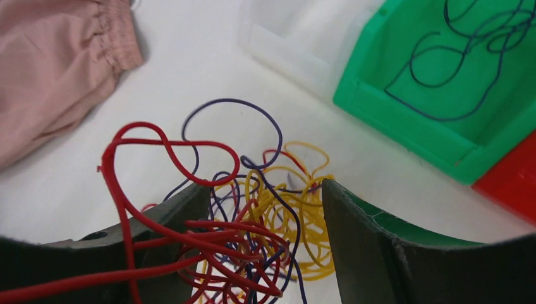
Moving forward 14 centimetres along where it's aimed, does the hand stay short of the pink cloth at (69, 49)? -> Yes.
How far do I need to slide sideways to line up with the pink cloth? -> Measured left/right from the fingertips, the pink cloth sits 24.1 centimetres to the left.
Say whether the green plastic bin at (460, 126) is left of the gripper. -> No.
